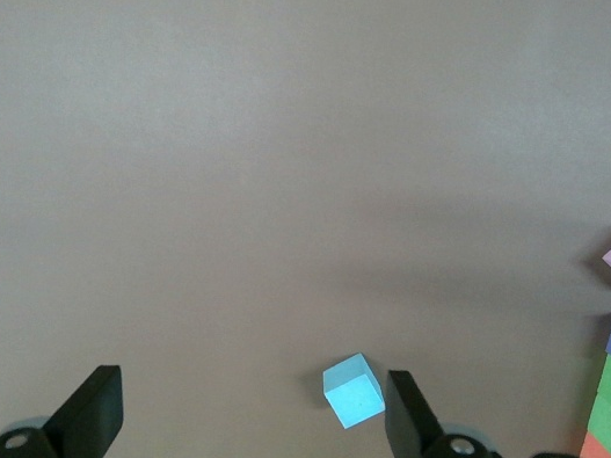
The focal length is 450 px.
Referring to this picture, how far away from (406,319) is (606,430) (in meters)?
0.302

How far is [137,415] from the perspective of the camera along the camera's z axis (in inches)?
26.00

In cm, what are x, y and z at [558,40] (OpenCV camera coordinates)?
(31.0, -23.3, 56.1)

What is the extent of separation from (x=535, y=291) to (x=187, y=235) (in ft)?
1.572

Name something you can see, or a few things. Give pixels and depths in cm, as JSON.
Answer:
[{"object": "light blue block", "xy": [355, 390], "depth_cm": 58.2}]

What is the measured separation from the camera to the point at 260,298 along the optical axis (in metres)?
0.625

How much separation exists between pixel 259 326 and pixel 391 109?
343 millimetres

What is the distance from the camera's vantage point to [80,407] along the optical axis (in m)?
0.120

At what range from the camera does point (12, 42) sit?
557 mm

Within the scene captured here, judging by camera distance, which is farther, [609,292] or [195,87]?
[609,292]

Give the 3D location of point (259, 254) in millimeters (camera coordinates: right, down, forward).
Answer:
(-64, 35, 613)

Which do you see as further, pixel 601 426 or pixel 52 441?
pixel 601 426

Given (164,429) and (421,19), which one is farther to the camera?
(164,429)

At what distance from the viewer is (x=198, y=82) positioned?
1.866ft

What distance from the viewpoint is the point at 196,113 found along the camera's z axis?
57.6 cm

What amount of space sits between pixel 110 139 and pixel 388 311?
1.452 feet

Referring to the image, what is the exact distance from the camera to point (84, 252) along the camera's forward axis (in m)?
0.612

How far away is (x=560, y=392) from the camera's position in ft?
2.142
